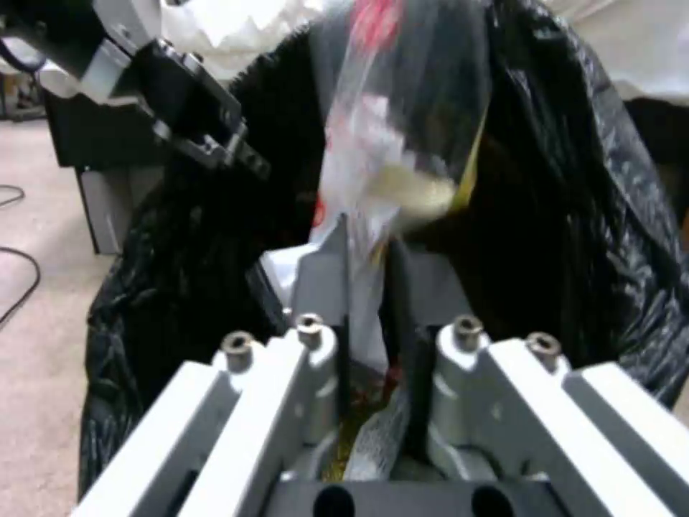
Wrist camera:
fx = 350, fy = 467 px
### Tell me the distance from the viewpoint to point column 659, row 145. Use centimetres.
Around 93.1 centimeters

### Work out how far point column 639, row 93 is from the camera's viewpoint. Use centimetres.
Around 83.7 centimeters

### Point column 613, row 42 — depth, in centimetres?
Around 80.0 centimeters

